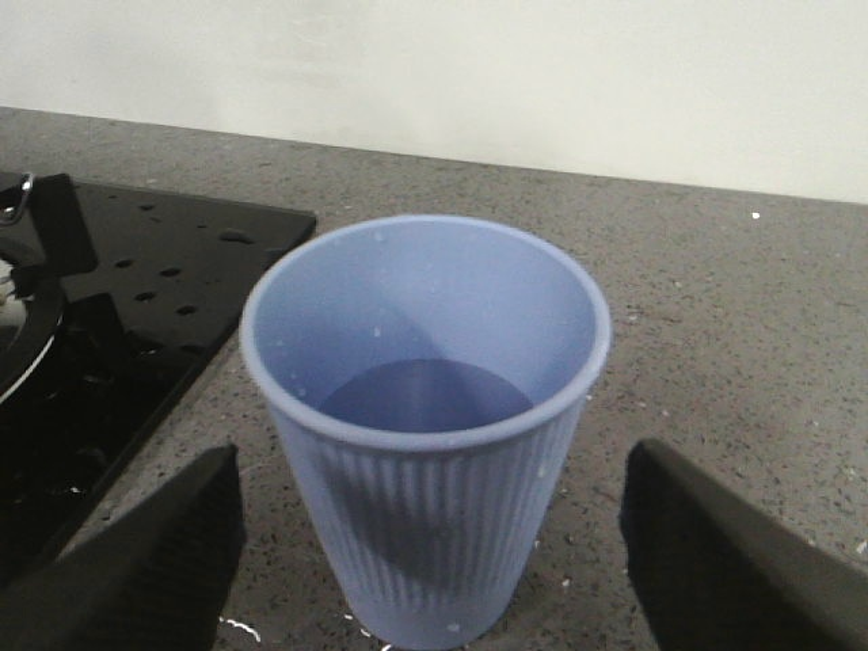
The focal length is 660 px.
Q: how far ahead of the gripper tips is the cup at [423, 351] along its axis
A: The cup at [423, 351] is 8.5 centimeters ahead.
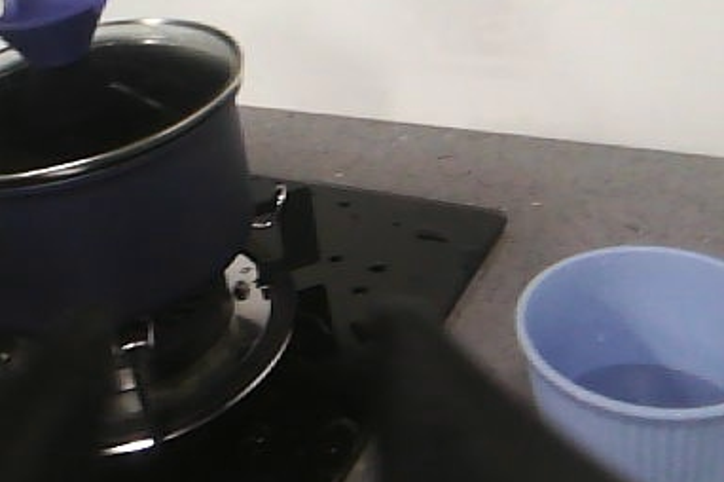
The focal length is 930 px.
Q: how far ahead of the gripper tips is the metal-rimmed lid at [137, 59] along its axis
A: The metal-rimmed lid at [137, 59] is 35.5 centimeters ahead.
